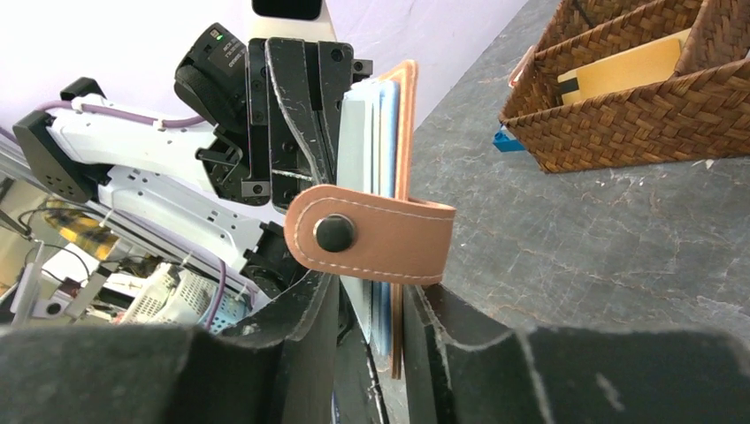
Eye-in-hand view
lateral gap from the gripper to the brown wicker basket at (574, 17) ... Right 8.7 inches.
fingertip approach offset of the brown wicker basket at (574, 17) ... 13.6 inches.
